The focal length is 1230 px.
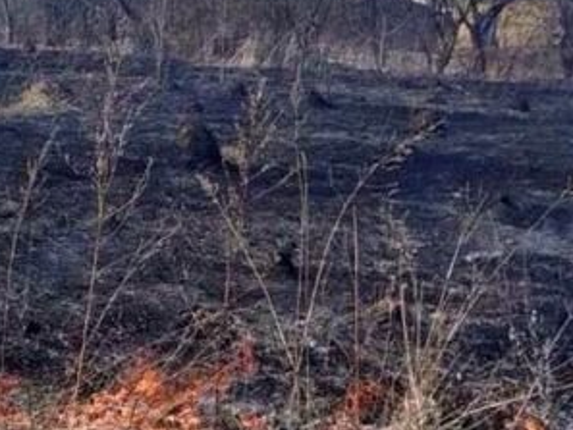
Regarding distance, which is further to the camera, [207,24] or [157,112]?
[207,24]

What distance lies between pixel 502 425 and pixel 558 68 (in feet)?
79.7

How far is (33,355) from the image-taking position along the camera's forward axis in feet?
19.4

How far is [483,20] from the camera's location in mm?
28514

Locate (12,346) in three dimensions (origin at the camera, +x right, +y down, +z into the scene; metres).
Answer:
(-1.35, 0.65, 5.98)

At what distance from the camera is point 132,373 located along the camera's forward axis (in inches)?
209

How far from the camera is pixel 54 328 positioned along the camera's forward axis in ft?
20.9

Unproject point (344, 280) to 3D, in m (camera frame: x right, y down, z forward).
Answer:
(0.36, 0.41, 7.88)

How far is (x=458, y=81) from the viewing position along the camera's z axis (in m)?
24.0

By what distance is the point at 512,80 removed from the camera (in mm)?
25613

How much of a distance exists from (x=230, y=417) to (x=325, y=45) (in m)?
22.6

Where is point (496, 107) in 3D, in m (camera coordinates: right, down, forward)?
(3.29, -1.71, 19.95)

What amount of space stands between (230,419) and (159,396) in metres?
0.43

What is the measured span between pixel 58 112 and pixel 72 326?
27.7 ft

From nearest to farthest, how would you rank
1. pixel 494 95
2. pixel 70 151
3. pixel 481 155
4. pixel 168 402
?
pixel 168 402, pixel 70 151, pixel 481 155, pixel 494 95

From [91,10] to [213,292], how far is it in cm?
2224

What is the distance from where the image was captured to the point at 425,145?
14.7 m

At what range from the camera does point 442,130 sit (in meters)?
16.2

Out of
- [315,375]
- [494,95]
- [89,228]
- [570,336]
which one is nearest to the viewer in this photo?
[315,375]

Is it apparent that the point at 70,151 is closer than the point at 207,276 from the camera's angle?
No

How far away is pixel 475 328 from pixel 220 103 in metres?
10.3

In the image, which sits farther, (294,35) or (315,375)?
(294,35)

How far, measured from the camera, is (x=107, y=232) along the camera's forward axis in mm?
8244
